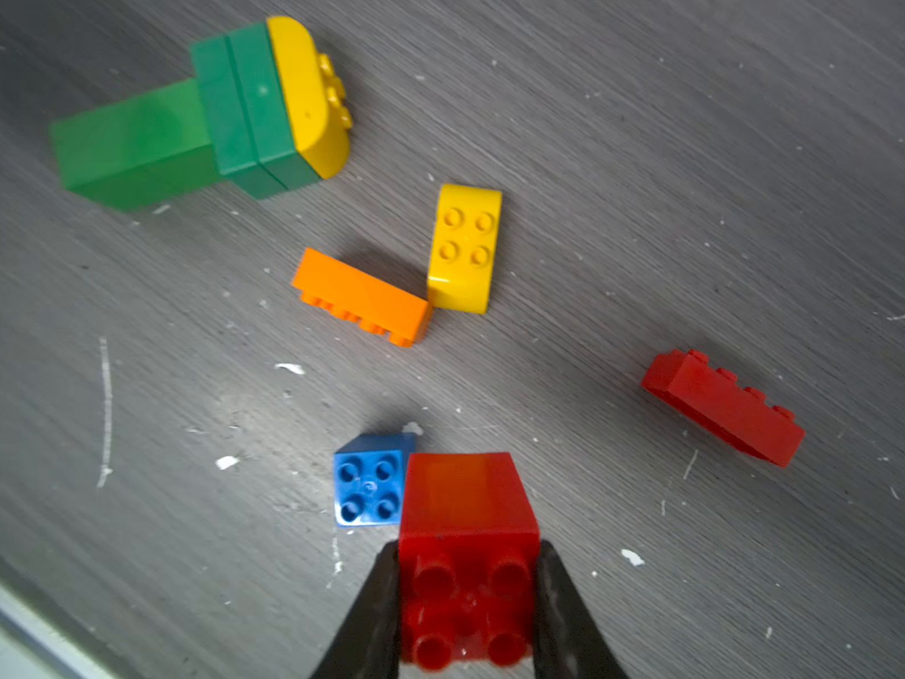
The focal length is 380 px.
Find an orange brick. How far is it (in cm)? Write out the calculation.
Location: (338, 288)
Edge pixels: (297, 271), (425, 329)
Size in the image = √((425 - 297)² + (329 - 271)²) = 141 px
Actual size ≈ 6.5 cm
Distance from the camera = focal length × actual size / size in the image = 380 × 6.5 / 141 = 17.5 cm
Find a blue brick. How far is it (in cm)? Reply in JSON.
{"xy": [372, 460], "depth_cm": 17.0}
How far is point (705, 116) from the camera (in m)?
0.21
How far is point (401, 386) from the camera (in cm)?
20.8
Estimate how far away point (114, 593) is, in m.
0.21
